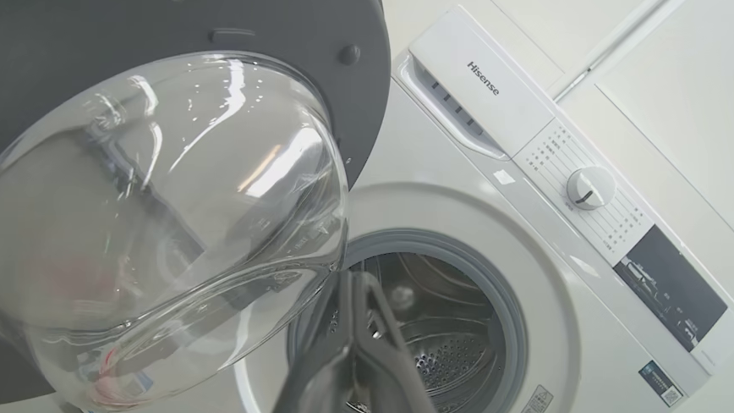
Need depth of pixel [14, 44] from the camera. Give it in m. 0.143
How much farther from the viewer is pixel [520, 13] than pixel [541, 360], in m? 0.355
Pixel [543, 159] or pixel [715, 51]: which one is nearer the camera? pixel [543, 159]
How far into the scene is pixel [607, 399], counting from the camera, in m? 0.472
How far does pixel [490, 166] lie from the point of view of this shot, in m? 0.477
